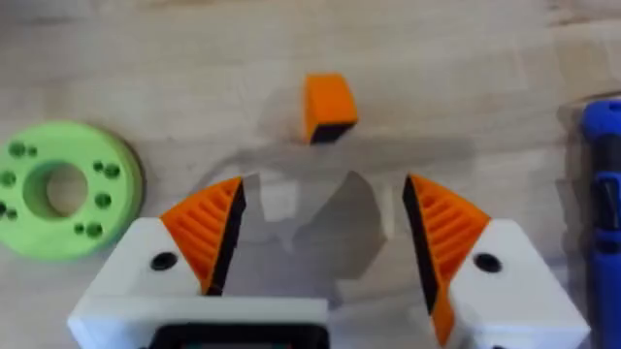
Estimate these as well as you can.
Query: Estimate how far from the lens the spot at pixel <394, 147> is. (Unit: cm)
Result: The camera is 25.5 centimetres from the spot at pixel <394, 147>.
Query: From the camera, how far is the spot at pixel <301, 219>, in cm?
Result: The depth is 24.6 centimetres.
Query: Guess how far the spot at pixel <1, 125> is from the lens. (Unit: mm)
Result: Approximately 233 millimetres.
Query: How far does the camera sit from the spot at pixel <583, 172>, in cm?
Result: Depth: 26.6 centimetres.
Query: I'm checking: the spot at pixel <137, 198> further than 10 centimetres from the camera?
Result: yes
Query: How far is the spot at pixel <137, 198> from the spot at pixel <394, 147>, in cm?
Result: ~17.6 centimetres
